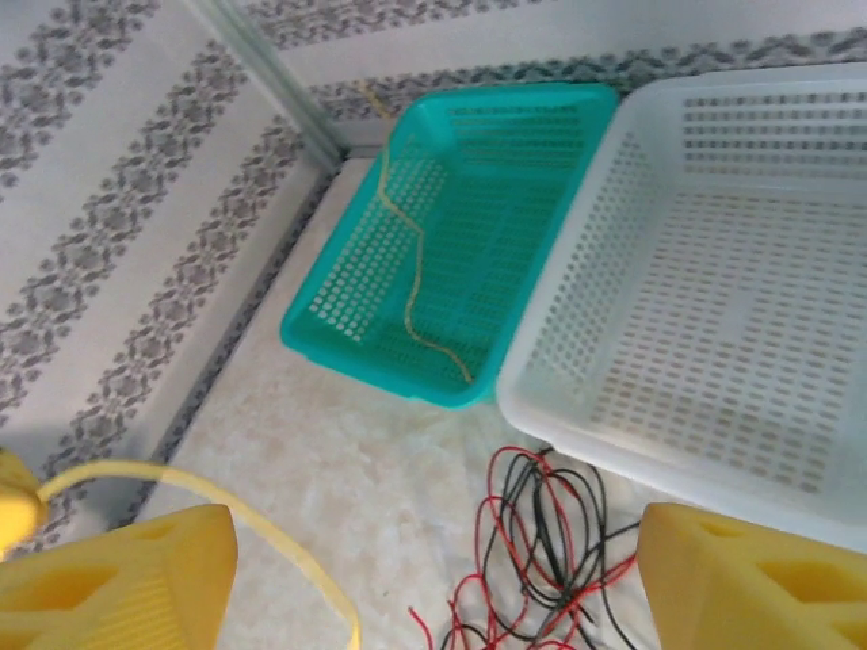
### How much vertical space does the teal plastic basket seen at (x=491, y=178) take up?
~107 millimetres.

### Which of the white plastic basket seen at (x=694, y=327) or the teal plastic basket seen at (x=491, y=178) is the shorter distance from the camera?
The white plastic basket.

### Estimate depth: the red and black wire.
~451 millimetres.

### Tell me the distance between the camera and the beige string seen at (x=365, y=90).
~747 millimetres.

